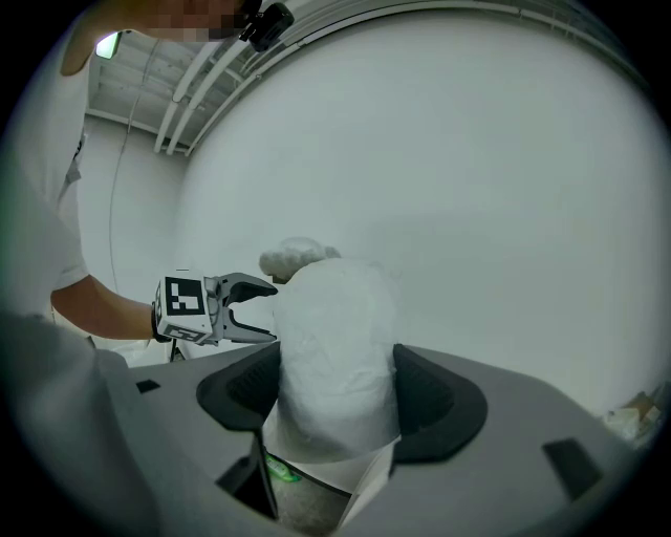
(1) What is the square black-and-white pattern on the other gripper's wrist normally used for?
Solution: Visual tracking by a camera
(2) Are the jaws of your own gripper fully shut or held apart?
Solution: They are held apart, with a white object between them.
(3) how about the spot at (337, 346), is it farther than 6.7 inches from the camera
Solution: nope
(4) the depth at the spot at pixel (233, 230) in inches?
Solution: From where the picture was taken, the spot at pixel (233, 230) is about 23.6 inches away.
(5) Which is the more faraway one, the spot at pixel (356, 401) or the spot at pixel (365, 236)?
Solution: Looking at the spot at pixel (356, 401) and the spot at pixel (365, 236), the one further back is the spot at pixel (365, 236).
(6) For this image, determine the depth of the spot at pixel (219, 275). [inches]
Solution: The depth of the spot at pixel (219, 275) is 25.8 inches.
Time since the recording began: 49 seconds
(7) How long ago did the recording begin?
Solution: 49 seconds ago
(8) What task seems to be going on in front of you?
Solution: A white, rounded, wrapped-looking object is being handled with grippers.
